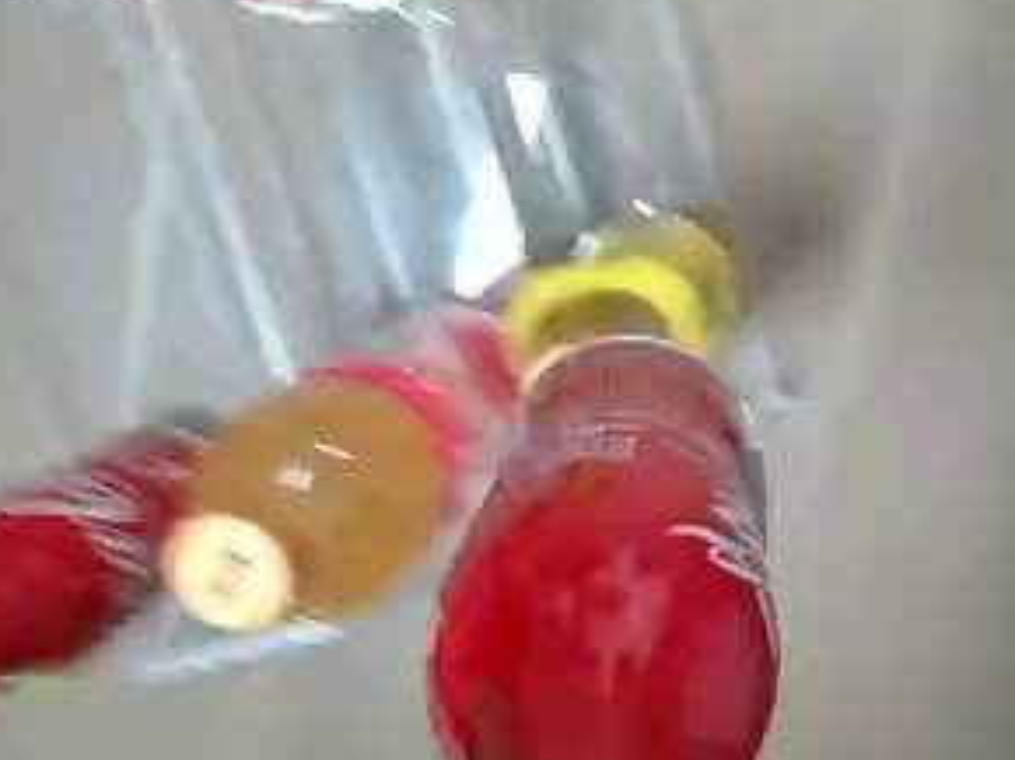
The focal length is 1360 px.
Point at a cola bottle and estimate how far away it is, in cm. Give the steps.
Pixel: (600, 614)
Opposite edges: (436, 733), (761, 743)
Span in pixels = √((761 − 436)² + (743 − 733)²) = 325 px
Real span ≈ 4.3 cm
Distance = focal length × real span ÷ span in pixels = 1360 × 4.3 ÷ 325 = 18.0 cm
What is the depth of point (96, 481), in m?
0.39
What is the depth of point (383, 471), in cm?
36.7
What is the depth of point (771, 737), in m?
0.63
